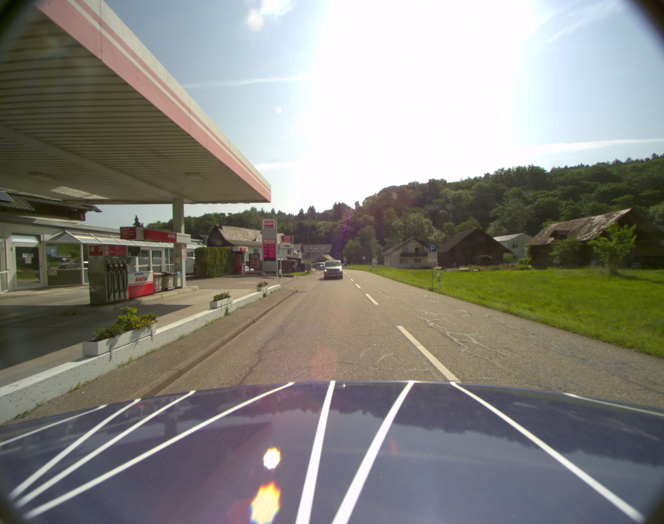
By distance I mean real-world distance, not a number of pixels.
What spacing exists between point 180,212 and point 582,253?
141 ft

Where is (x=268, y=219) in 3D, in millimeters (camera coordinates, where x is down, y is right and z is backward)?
(-4843, -6980, -25285)

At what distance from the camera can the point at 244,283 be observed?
17.4 meters

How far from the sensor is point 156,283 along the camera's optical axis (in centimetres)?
967

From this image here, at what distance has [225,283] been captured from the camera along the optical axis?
16.9 metres

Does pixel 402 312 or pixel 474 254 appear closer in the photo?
pixel 402 312

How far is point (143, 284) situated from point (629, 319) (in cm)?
1686

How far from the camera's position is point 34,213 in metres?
18.8

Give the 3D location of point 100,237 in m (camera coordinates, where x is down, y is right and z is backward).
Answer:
(-1.73, -14.59, -14.62)

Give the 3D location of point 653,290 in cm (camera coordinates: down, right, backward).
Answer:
(146, 1843, -1341)

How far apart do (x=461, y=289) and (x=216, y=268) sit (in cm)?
1882

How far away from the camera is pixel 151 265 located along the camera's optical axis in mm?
17547

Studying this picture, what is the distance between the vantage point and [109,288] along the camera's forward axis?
753cm

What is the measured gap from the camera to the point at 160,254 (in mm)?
22402

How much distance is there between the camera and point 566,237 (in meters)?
33.9

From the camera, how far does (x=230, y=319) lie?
6642 mm

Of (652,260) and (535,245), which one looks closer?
(652,260)

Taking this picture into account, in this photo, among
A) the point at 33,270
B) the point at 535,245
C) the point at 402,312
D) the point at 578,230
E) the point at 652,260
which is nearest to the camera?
the point at 402,312

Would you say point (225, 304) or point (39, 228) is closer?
point (225, 304)

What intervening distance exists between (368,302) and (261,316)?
524 centimetres

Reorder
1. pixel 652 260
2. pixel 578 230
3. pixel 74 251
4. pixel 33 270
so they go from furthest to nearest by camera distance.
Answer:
1. pixel 578 230
2. pixel 652 260
3. pixel 74 251
4. pixel 33 270

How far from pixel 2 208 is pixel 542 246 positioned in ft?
203

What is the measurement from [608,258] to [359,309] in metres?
21.7
